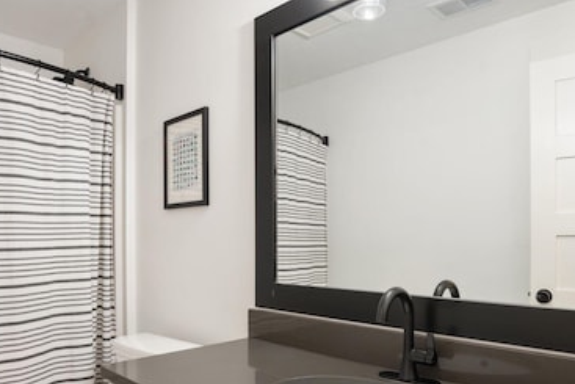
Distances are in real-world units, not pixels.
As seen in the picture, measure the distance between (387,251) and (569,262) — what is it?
0.43 metres

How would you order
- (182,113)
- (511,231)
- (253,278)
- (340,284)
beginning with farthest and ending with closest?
(182,113) > (253,278) > (340,284) > (511,231)

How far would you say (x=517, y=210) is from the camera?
1.07 metres

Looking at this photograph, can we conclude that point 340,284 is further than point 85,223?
No

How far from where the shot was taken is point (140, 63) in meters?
2.31

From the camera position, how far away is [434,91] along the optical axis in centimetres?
124

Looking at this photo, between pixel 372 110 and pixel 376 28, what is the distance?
235 mm

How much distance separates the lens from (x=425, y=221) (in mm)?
1216

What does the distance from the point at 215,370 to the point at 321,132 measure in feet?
2.69

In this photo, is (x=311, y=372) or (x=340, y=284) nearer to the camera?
(x=311, y=372)

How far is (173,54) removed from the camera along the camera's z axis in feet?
6.88

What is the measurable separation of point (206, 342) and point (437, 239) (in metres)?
1.08

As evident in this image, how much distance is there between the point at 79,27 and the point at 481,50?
7.61 feet

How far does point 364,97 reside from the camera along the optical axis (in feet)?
4.52

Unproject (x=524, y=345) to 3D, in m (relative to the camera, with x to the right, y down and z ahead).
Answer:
(0.53, 0.35, 0.99)

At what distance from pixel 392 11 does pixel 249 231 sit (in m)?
0.85

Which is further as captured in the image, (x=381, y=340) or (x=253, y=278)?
(x=253, y=278)

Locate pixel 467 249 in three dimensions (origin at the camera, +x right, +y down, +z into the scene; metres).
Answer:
(0.45, 0.15, 1.13)

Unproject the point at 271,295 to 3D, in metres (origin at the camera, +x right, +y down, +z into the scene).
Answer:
(-0.06, 0.37, 1.51)

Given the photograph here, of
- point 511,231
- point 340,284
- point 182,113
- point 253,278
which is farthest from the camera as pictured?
point 182,113

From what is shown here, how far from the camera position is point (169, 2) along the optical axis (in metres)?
2.15

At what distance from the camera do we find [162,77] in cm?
215

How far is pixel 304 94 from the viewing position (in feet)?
4.99
